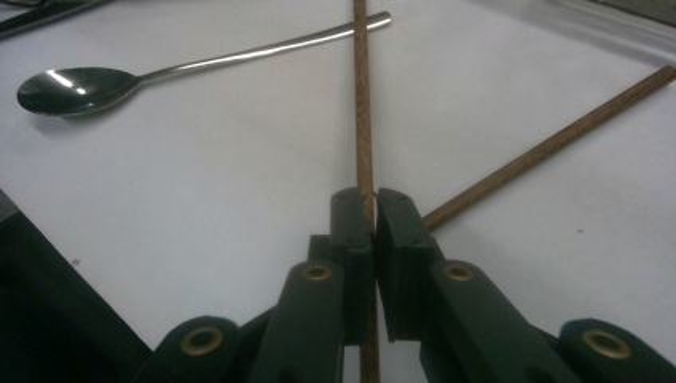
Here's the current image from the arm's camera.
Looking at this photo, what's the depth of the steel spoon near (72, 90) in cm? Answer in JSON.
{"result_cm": 16.7}
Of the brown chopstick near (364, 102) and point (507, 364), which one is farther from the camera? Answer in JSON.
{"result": "brown chopstick near (364, 102)"}
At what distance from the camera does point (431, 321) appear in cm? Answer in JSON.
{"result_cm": 6.8}
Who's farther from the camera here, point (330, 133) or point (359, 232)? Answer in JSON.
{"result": "point (330, 133)"}
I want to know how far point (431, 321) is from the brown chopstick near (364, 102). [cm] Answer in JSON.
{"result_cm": 11.2}
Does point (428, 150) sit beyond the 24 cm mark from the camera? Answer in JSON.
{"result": false}
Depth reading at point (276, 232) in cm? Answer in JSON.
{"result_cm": 13.3}
